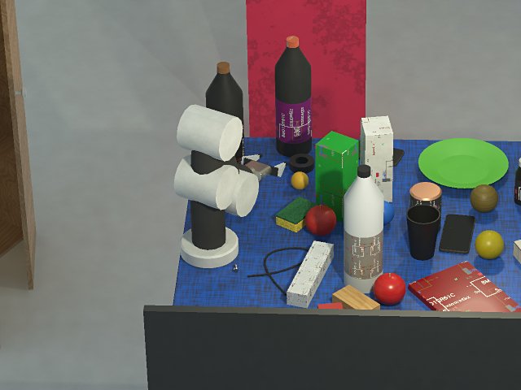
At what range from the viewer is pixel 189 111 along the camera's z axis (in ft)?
16.826

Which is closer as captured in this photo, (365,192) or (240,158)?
(365,192)

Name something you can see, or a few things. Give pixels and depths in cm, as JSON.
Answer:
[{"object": "sponge", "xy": [295, 214], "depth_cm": 537.9}, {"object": "book", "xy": [461, 292], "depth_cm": 514.6}]

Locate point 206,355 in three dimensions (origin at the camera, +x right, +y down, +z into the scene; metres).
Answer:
(-0.111, 0.328, 4.702)

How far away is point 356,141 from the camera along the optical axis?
17.483 ft

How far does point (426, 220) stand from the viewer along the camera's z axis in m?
5.277

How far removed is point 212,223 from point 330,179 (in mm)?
317

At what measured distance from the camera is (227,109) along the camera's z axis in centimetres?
541.7

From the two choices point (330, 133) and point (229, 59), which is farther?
point (229, 59)

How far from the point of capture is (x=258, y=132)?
6.987m

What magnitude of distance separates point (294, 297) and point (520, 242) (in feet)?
1.795

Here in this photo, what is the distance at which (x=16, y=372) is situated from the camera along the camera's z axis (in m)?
6.141

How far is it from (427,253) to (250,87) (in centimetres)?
175.0

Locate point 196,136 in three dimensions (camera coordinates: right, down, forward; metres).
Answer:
(-0.142, -0.129, 5.107)

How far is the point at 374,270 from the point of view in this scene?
16.883 ft

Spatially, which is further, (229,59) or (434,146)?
(229,59)

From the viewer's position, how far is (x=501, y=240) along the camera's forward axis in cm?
524.0

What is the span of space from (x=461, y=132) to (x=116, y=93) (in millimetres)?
1104
